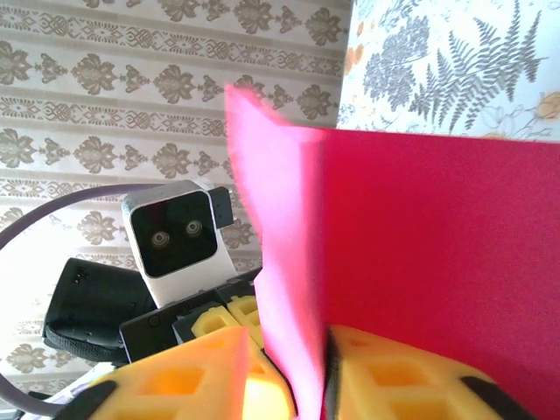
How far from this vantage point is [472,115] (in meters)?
0.297

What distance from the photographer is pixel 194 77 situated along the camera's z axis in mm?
629

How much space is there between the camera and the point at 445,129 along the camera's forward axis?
13.04 inches

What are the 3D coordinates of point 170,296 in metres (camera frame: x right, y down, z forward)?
(-0.064, 0.049, 0.194)

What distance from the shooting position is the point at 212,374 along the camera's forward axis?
2.56 inches

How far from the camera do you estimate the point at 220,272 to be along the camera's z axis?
205mm

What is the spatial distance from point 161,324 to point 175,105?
0.539m

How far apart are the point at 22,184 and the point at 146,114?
10.03 inches

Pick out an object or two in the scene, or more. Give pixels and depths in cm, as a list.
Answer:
- patterned wall [105,87]: 60.4 cm

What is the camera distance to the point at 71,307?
0.737ft

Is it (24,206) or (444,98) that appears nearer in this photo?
(444,98)

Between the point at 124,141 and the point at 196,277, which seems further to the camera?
the point at 124,141

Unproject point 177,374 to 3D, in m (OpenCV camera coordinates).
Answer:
(-0.022, 0.034, 0.070)

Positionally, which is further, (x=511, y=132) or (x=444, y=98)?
(x=444, y=98)

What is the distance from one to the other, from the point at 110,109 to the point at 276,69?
31.6 centimetres

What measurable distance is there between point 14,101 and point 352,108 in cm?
57.2

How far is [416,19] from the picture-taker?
38.6 cm

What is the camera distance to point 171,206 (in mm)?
179
